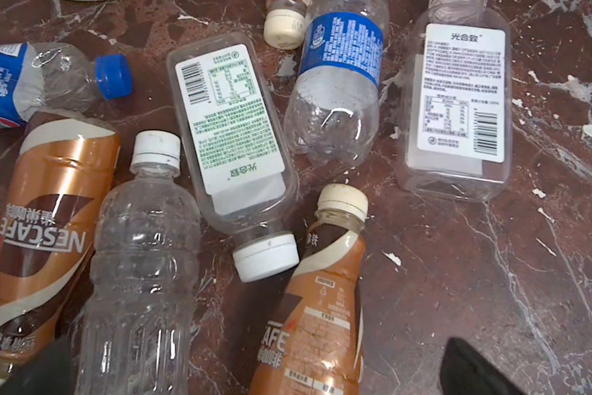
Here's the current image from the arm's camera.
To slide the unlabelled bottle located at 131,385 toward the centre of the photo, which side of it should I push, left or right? Left
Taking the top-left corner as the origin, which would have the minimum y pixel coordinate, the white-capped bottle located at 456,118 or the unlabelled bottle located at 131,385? The white-capped bottle
